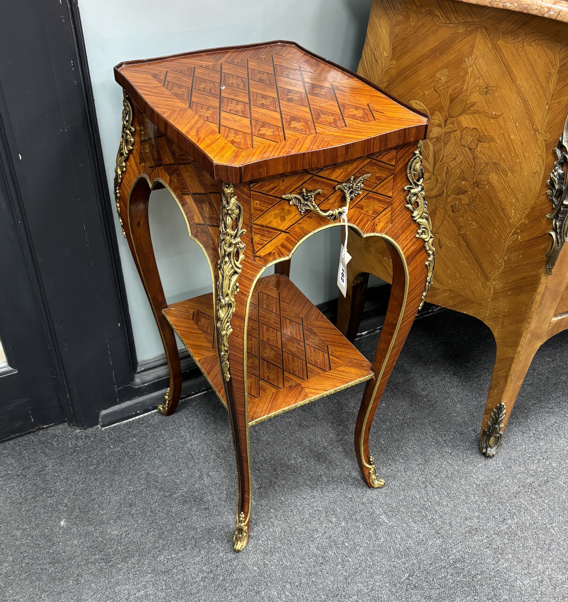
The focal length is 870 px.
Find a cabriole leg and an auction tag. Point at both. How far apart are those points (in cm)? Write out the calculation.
Cabriole leg: at (234, 346), depth: about 132.4 cm
Auction tag: at (343, 271), depth: about 138.1 cm
Gap in the image plane: about 20.6 cm
Depth gap = 138.1 - 132.4 = 5.7 cm
Total distance = sqrt(gap in the image plane^2 + depth gap^2) = sqrt(20.6^2 + 5.7^2) = 21.4 cm
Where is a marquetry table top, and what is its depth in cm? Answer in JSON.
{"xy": [266, 109], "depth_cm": 131.6}
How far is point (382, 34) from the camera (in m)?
1.569
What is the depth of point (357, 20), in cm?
172.4
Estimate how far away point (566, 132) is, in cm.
139.3
